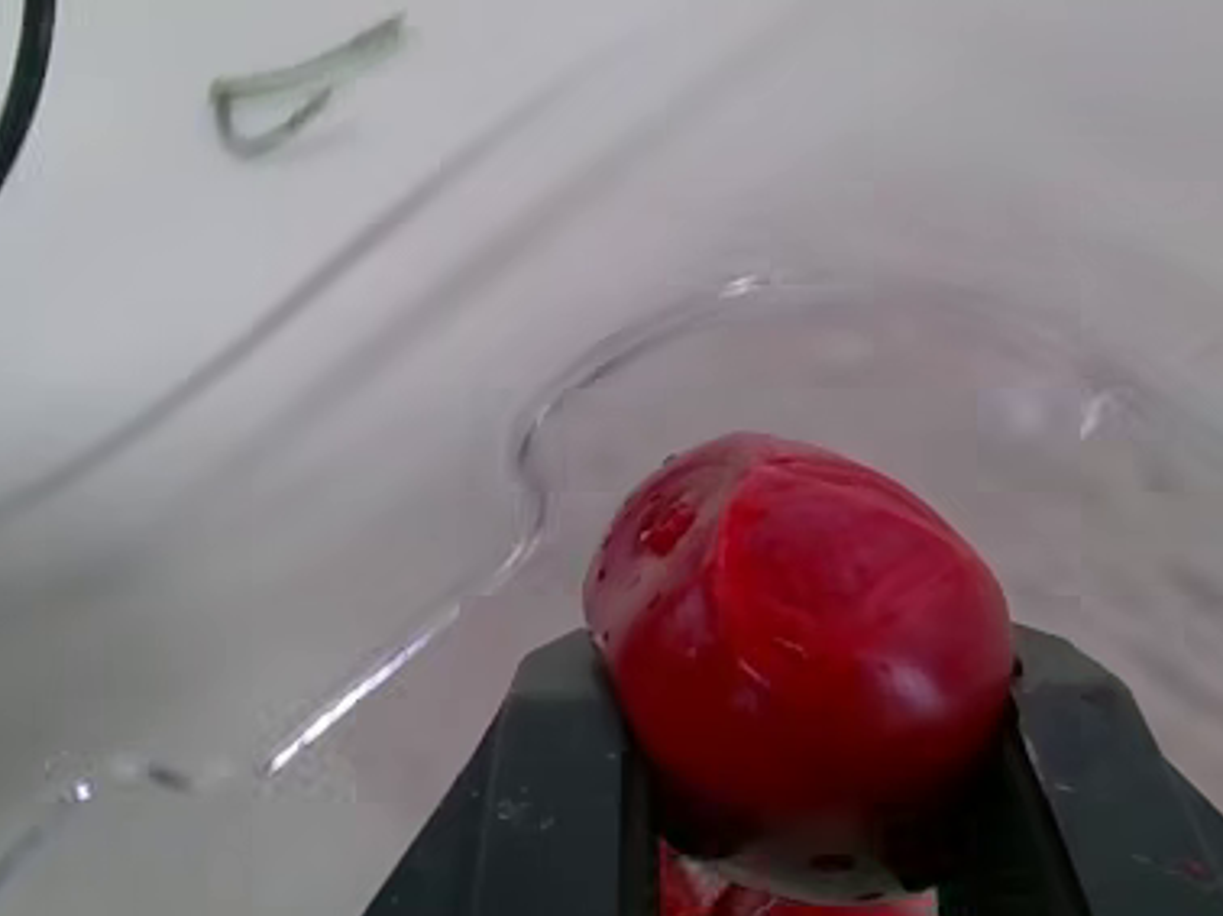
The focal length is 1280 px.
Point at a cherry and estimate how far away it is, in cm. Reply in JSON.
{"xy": [800, 626], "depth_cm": 7.3}
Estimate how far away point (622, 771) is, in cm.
7.1
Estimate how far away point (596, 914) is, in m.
0.06
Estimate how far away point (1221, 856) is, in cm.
6.5
